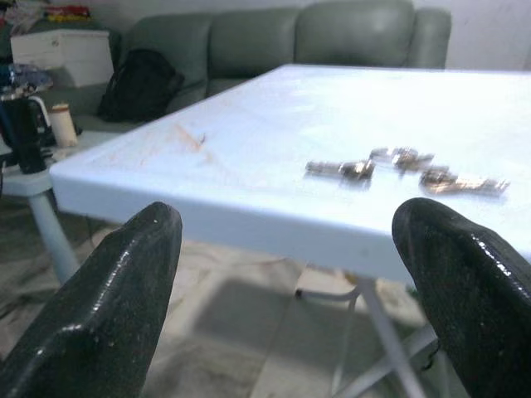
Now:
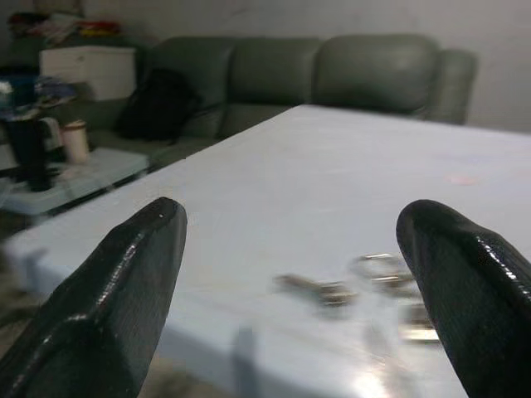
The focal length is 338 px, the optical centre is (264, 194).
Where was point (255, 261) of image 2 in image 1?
[279, 162]
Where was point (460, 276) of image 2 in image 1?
on the gripper
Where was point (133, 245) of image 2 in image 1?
on the gripper
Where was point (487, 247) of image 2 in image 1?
on the gripper
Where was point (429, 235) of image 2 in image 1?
on the gripper
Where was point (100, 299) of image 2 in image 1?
on the gripper
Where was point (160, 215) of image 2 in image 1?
on the gripper
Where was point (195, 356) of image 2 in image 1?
[241, 227]
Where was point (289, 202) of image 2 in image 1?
[297, 127]
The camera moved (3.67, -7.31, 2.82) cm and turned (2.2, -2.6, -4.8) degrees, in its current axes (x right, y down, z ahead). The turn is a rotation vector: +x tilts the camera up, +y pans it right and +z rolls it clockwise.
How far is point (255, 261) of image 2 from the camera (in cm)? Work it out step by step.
In image 1: (279, 162)
Lens distortion: small
Without the rotation = (279, 162) rotated by (-2.2, 2.6, 4.8) degrees = (296, 177)
Parallax in y = 177 - 261 = -84 px
Pixels from centre = 177 - 194 = -17 px
Depth = (focal length × move down - pixels from centre × move ahead) / parallax = (338 × (-7.31) - (-17) × 2.82) / (-84) = (-2470.78 - (-47.94)) / (-84) = -2422.84 / (-84) = 28.8 cm
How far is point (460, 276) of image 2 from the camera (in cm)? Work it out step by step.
In image 1: it moves with the camera, so can't triangulate
Depth by eye ≈ 7.2 cm
